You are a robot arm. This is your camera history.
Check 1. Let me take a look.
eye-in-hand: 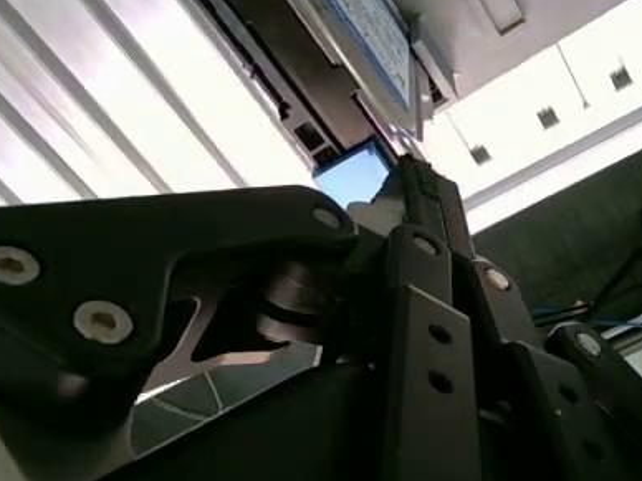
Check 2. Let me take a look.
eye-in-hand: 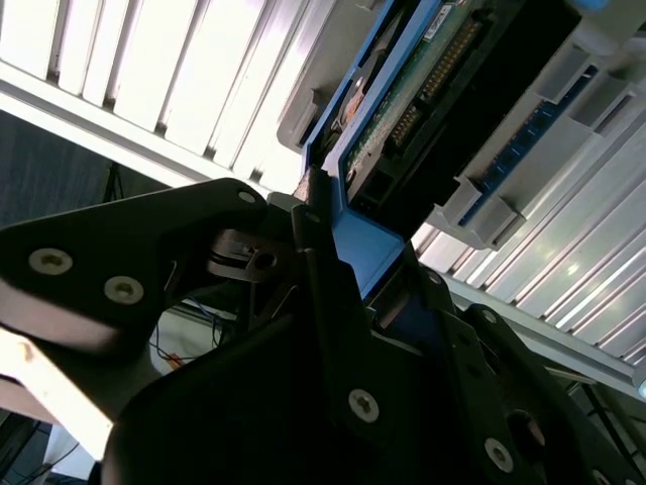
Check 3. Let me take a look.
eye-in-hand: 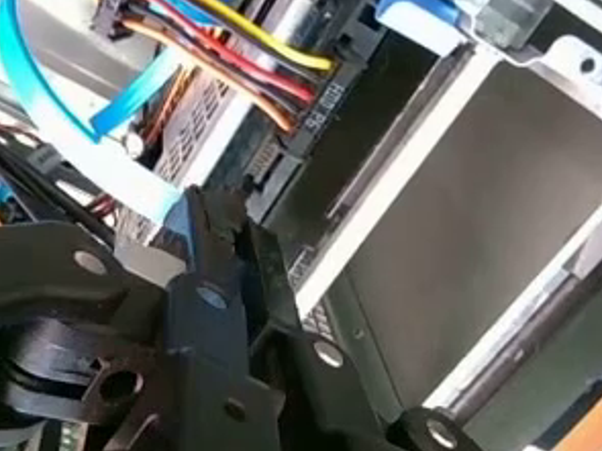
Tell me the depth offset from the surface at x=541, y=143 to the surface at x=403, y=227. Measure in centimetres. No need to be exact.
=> Approx. 6 cm.
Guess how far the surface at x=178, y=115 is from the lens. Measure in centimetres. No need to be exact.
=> Approx. 24 cm.
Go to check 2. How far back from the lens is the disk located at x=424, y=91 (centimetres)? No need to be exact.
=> Approx. 11 cm.
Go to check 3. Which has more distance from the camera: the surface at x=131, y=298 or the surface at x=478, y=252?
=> The surface at x=478, y=252.
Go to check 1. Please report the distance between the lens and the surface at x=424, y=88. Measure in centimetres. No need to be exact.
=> Approx. 26 cm.
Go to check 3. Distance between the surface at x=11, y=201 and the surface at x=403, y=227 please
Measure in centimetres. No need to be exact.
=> Approx. 15 cm.
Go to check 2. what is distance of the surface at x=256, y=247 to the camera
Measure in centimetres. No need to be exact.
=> Approx. 11 cm.
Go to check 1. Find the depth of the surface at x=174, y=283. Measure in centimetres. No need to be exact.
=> Approx. 9 cm.
